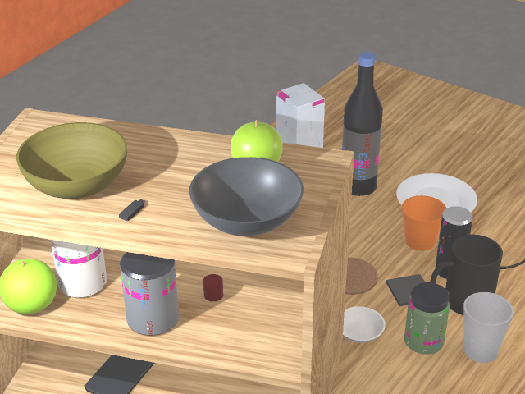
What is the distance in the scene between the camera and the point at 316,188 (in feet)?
4.121

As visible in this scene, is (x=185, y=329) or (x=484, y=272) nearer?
(x=185, y=329)

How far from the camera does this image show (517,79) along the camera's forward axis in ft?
13.850

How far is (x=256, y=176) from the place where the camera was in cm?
123.4

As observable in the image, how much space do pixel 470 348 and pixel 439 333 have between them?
5.8cm

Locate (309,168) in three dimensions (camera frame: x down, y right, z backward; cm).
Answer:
(-3.9, 6.5, -129.5)

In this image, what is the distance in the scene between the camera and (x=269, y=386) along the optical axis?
147.8cm

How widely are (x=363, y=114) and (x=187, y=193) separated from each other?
649 mm

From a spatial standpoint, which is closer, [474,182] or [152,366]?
[152,366]

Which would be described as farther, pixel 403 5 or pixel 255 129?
pixel 403 5

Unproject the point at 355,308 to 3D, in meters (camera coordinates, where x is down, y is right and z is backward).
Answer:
(0.192, 0.161, -1.610)

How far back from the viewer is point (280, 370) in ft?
4.088

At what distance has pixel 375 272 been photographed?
5.626 feet

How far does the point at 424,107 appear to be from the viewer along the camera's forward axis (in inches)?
86.64

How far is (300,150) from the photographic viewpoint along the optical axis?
1.332 m

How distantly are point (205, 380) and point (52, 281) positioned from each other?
0.318m

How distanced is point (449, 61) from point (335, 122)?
7.788ft
